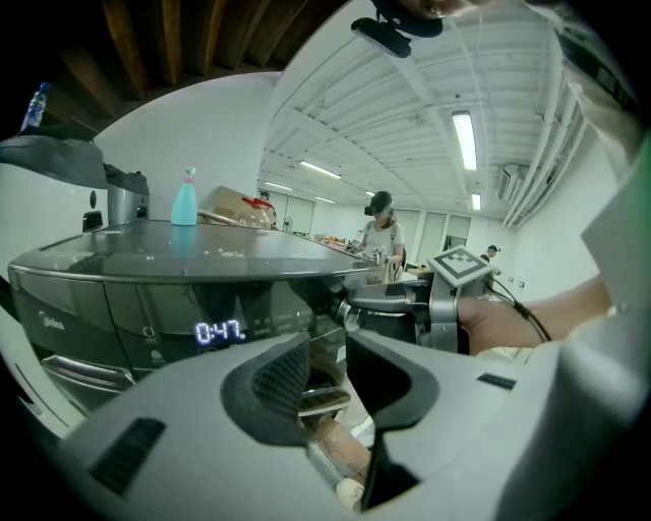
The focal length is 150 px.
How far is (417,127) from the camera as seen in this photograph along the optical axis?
1.658 metres

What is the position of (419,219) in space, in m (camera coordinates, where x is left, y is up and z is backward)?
(-3.273, 1.402, -4.969)

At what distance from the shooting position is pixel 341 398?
0.246 meters

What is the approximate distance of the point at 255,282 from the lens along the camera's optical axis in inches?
5.22

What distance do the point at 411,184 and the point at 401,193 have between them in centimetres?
64.1

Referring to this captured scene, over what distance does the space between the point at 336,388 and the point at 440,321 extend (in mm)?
217

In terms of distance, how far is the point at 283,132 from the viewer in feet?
8.242

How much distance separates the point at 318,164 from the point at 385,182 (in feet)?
6.583

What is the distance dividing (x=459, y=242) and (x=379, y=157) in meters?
4.124

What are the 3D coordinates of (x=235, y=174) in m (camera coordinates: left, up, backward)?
(0.904, 0.816, -1.254)

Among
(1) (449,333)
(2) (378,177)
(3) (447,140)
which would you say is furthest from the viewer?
(2) (378,177)

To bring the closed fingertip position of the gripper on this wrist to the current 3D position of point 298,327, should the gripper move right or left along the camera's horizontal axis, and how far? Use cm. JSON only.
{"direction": "left", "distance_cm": 4.4}

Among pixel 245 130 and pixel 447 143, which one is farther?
pixel 447 143

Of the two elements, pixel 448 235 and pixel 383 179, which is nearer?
pixel 383 179

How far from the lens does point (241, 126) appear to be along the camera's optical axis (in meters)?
1.098

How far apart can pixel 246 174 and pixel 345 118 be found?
1.795 m

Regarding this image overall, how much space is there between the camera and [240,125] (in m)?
1.088

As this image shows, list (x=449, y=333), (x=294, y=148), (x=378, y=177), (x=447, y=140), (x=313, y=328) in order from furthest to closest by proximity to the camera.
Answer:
(x=378, y=177)
(x=294, y=148)
(x=447, y=140)
(x=313, y=328)
(x=449, y=333)

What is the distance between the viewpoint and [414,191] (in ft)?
14.072

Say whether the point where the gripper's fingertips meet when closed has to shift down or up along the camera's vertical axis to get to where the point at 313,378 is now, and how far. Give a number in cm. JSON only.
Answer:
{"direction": "down", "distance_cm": 14.6}

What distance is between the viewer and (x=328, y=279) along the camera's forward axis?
0.191m

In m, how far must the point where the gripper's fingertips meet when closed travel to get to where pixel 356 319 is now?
0.125

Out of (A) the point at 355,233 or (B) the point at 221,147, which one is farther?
(A) the point at 355,233

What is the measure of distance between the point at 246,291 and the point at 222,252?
0.094 m

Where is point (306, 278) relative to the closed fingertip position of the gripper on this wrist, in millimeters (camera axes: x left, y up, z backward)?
(32, 31, -59)

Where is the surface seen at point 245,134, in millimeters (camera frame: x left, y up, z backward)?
(816, 1219, -1163)

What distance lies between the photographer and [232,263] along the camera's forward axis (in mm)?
152
